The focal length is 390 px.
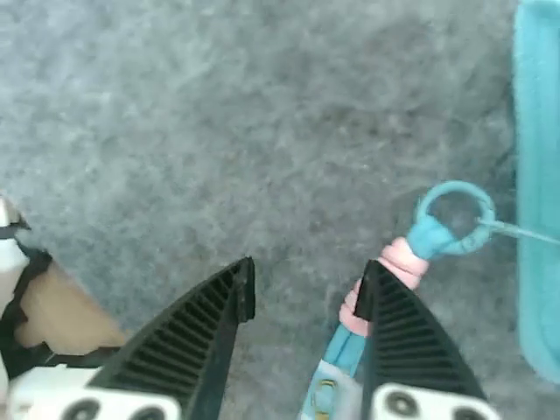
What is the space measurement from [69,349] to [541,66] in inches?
7.46

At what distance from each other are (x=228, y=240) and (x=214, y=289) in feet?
0.093

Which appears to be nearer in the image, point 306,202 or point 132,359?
point 132,359

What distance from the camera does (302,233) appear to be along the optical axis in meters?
0.137

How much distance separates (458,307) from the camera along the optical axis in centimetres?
14.1

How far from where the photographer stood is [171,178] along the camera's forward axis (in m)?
0.135

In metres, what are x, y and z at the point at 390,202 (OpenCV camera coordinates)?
(0.035, -0.003, 0.134)

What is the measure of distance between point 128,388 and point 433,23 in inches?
5.11

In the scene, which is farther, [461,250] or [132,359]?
[461,250]

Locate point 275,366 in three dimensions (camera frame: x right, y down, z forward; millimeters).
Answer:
(-5, 58, 147)

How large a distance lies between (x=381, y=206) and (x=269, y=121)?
48mm

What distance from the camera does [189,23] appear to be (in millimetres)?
125

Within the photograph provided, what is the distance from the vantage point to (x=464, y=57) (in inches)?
4.94

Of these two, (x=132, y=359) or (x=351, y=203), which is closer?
(x=132, y=359)

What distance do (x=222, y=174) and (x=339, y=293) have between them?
0.059 meters

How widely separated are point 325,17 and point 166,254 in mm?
95

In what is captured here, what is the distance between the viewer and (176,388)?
81 millimetres

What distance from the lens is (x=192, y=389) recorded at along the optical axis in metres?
0.081

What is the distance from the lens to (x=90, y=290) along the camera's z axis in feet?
0.470

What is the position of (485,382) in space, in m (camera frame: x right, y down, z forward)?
(0.073, 0.064, 0.146)

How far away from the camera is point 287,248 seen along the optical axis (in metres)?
0.138
